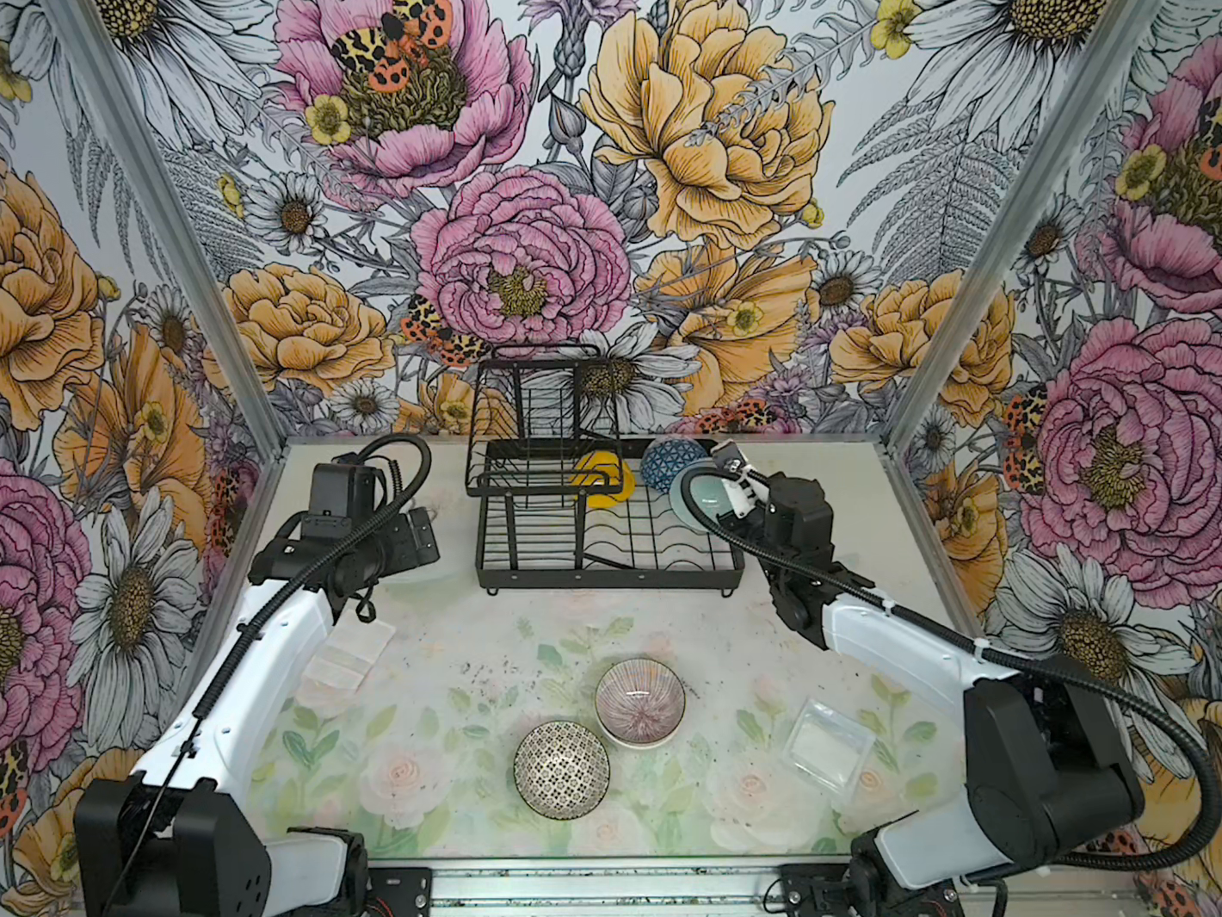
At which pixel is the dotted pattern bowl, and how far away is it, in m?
(563, 770), 0.845 m
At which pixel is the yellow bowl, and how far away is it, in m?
(601, 468), 0.838 m
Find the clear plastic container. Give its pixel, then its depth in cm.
(826, 748), 87.4 cm
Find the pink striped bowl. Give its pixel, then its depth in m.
(642, 702), 0.877 m
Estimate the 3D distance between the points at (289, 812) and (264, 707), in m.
0.433
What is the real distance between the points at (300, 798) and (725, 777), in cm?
54.7
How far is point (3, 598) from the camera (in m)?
0.669
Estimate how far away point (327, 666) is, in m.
0.947
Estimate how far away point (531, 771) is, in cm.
83.0
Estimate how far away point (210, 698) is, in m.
0.460
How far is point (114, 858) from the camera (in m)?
0.404
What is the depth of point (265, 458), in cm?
126.2
